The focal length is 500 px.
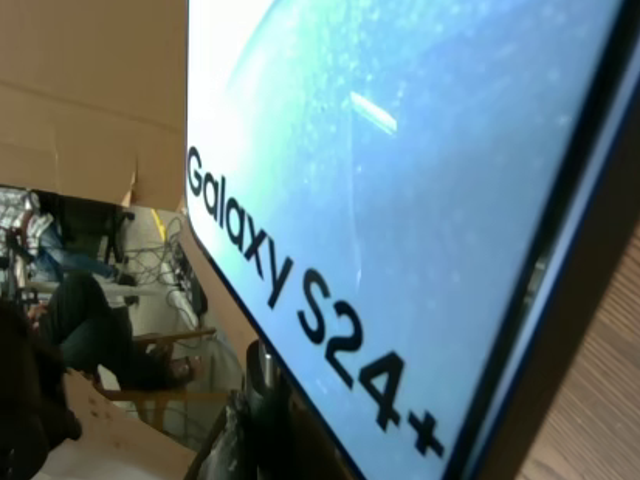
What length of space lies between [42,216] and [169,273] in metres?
1.222

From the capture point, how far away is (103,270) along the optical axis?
3.338m

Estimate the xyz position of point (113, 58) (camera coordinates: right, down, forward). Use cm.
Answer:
(-30.0, -26.5, 71.2)

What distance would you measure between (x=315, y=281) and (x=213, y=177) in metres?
0.033

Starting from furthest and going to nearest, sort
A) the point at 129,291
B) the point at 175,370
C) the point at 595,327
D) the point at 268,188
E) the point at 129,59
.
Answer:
the point at 129,291 → the point at 175,370 → the point at 129,59 → the point at 595,327 → the point at 268,188

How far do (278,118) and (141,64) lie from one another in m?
0.760

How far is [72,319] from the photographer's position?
76.45 inches

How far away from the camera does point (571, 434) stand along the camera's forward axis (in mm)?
351

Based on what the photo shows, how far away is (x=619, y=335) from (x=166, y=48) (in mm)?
681

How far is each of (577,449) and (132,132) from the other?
698mm

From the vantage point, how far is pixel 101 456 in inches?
11.59

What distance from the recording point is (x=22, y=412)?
225mm

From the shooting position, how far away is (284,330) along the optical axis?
64 millimetres

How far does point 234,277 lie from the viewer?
3.06 inches

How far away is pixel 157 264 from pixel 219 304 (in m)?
2.455

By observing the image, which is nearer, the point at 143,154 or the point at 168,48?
the point at 168,48

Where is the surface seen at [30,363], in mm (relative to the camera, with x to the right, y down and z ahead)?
(-156, 67, 258)

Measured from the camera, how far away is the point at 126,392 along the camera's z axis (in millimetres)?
1991

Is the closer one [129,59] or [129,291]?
[129,59]

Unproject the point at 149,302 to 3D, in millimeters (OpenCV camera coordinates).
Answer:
(-1067, 392, 3060)

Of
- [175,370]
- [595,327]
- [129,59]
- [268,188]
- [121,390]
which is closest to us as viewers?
[268,188]

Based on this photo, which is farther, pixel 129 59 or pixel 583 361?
pixel 129 59

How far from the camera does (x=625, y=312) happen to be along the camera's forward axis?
33.5 centimetres
